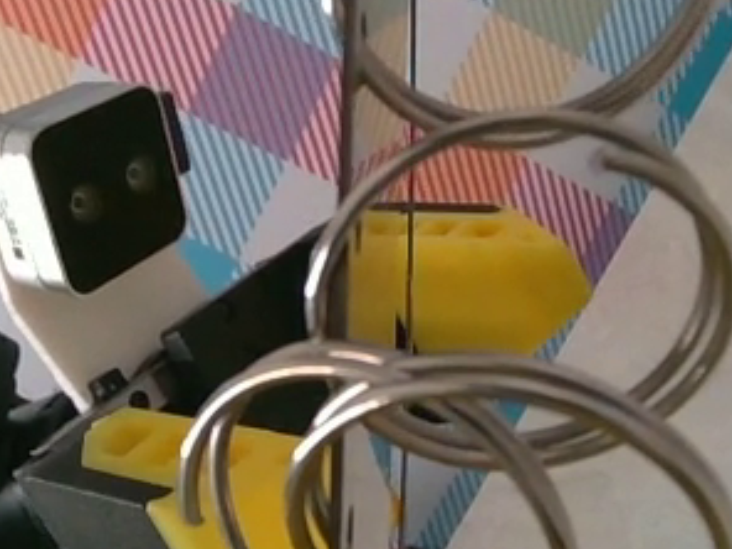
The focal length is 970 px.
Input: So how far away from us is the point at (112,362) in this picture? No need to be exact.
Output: Maybe 0.24 m.
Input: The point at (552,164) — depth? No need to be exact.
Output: Approximately 0.80 m.
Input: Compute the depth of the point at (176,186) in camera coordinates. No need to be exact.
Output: Depth: 0.24 m.
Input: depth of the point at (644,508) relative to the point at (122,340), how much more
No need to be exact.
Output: About 0.38 m further away.
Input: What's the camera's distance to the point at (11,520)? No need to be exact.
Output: Close to 0.30 m.
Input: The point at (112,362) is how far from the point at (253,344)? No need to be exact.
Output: The distance is about 0.04 m.
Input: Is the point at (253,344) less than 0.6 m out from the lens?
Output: Yes.
